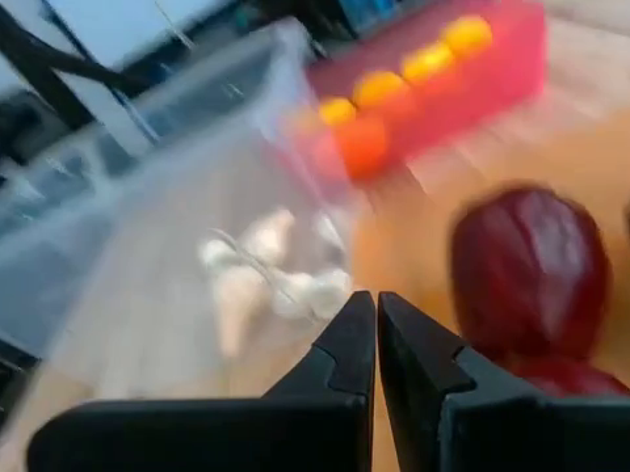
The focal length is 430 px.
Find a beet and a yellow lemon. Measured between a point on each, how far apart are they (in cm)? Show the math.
Beet: pixel (530, 264), depth ≈ 17.1 cm
Yellow lemon: pixel (469, 34), depth ≈ 43.0 cm
Difference across the image ≈ 22.3 cm
Depth difference = 43.0 − 17.1 = 25.9 cm
Straight-line distance = √(difference across the image² + depth difference²) = √(22.3² + 25.9²) = 34.2 cm
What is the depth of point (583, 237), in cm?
17.6
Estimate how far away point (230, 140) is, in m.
0.173
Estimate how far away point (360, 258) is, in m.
0.317
